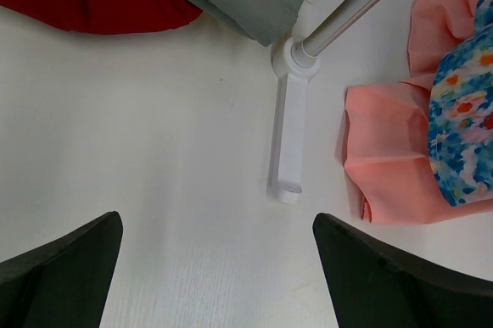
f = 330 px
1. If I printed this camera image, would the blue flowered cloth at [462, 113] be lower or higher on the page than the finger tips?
Higher.
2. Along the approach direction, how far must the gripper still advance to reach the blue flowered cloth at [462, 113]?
~209 mm.
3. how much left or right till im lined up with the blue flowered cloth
Right 265 mm.
